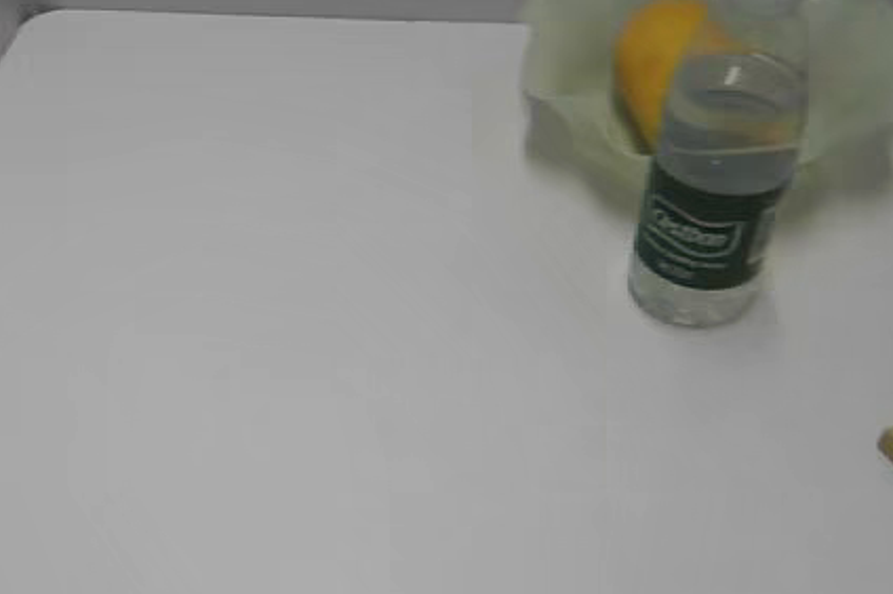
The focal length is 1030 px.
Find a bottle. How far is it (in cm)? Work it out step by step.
Location: (723, 165)
Endpoints: (661, 120), (796, 151)
Span in the image = sqrt((796 - 661)^2 + (151 - 120)^2) = 139 px
Real span: about 5.5 cm
Depth = focal length * real span / span in the image = 1030 * 5.5 / 139 = 40.8 cm
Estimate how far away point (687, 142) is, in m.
0.43
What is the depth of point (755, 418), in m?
0.45
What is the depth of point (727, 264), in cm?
45.7
